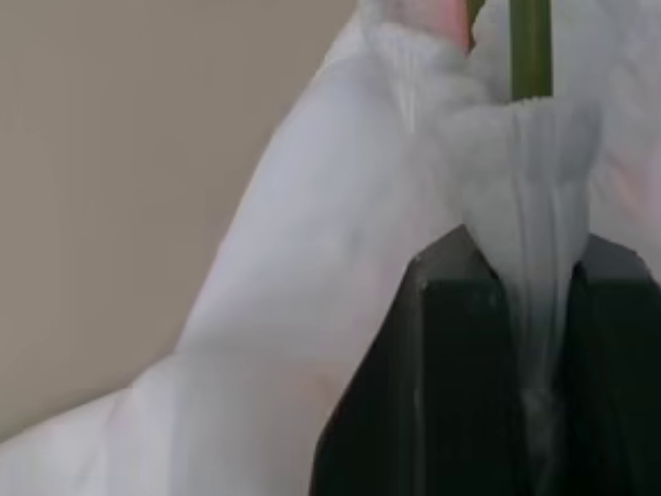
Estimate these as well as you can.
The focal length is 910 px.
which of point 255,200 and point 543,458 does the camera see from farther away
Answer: point 255,200
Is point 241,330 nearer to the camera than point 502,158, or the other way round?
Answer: Closer: point 502,158
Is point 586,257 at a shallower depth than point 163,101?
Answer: yep
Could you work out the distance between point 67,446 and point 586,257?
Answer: Around 15.8 cm, point to point.
